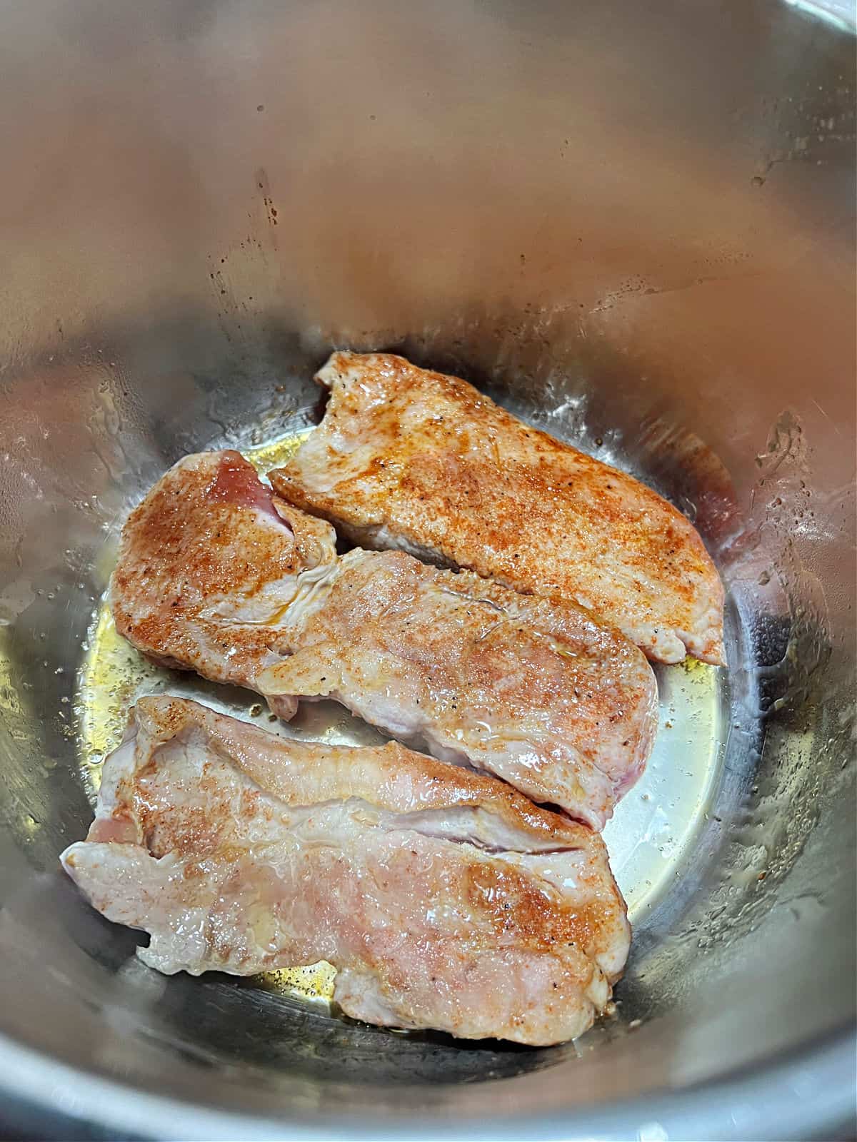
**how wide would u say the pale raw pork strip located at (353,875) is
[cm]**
6.6 cm.

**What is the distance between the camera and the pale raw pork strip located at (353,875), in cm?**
26.9 cm.

